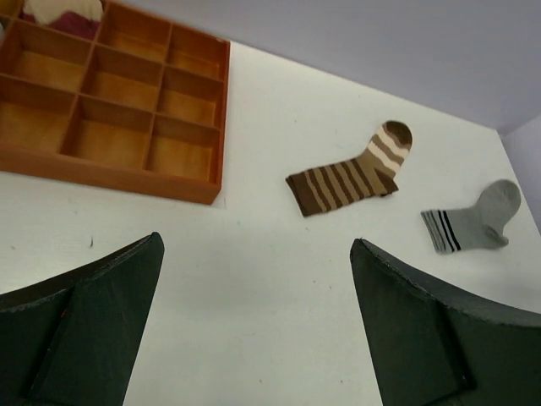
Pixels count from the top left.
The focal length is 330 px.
Question: Given that the wooden compartment tray seen at <119, 110> won't move, must the brown sock go left or right to reach it?
Answer: left

Question: For the wooden compartment tray seen at <119, 110> to reach the brown sock, which vertical direction in the image does it need to move?
Answer: down

